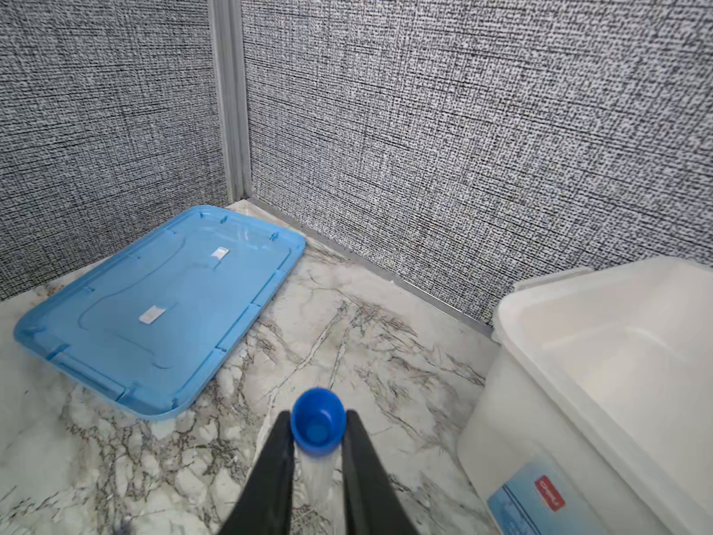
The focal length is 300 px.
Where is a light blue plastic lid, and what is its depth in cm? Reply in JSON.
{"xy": [140, 329], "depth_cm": 36.7}
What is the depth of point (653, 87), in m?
0.27
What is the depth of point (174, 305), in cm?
39.9
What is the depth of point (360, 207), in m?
0.53
